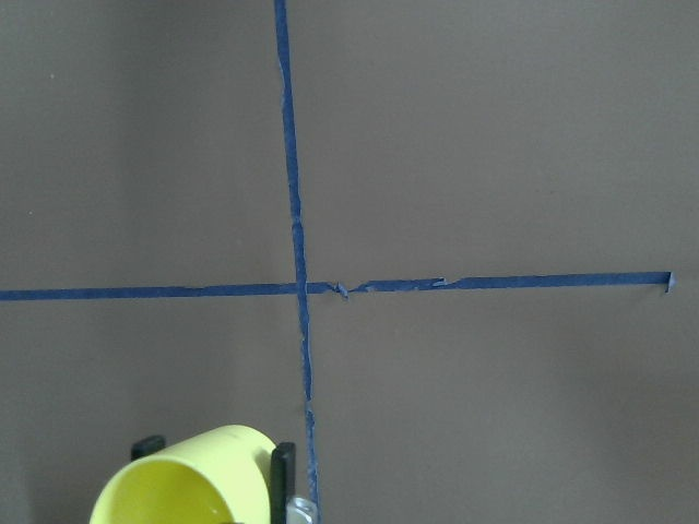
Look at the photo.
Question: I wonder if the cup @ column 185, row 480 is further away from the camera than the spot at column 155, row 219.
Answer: no

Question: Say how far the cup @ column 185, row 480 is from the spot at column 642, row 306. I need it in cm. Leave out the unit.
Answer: 36.6

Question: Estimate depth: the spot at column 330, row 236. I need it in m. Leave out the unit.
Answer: 0.439

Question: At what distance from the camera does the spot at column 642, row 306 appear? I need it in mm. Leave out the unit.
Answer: 413

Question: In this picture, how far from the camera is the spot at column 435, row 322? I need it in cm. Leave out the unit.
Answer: 43.6

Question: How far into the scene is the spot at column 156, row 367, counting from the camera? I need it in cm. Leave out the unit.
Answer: 47.5

